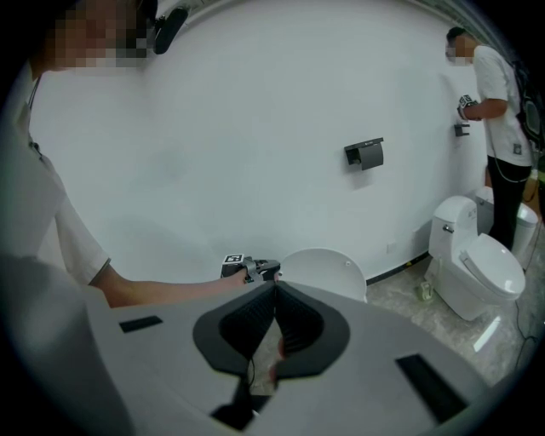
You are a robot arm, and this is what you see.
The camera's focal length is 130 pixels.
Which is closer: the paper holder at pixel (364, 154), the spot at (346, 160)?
I'd say the paper holder at pixel (364, 154).
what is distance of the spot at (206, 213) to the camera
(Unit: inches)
31.1 inches, roughly.
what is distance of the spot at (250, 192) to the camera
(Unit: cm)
It's 70.9 centimeters away.
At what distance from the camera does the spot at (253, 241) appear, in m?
I'd say 0.830 meters.
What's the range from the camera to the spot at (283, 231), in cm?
77.9 centimeters.
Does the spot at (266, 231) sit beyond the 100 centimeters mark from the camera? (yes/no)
no
